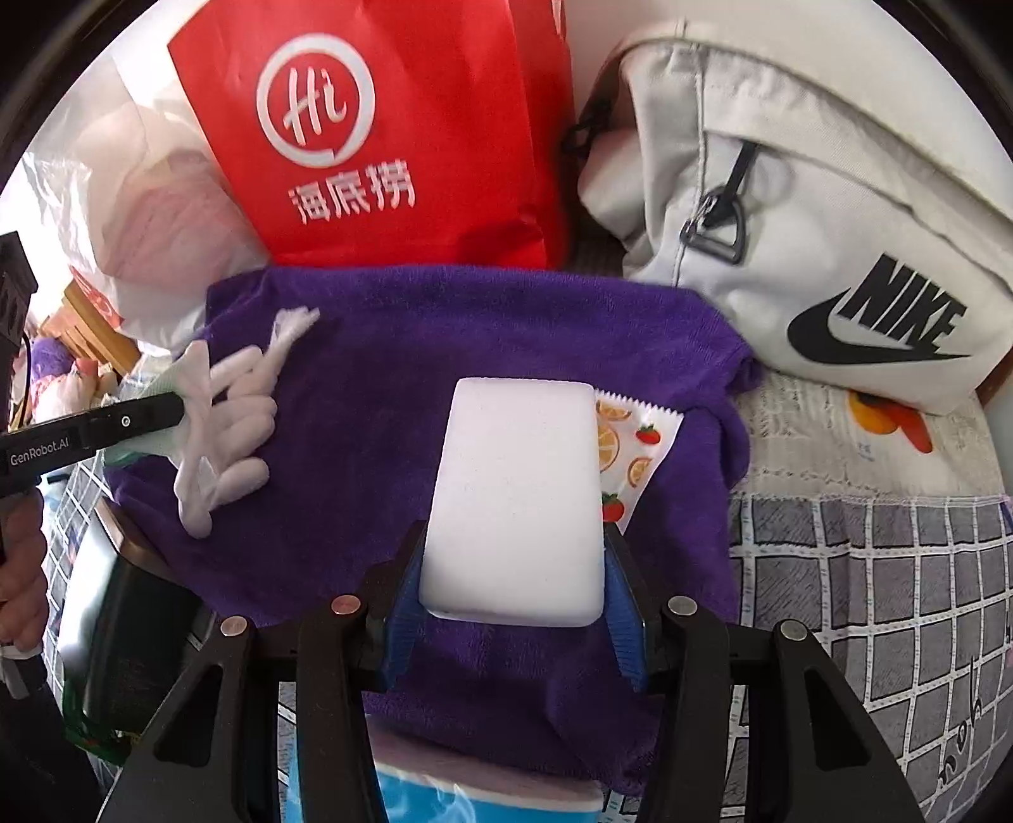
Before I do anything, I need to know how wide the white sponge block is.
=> 4.9 centimetres
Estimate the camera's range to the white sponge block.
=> 10.3 centimetres
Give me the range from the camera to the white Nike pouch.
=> 13.1 centimetres
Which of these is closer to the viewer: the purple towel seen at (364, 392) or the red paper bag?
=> The red paper bag
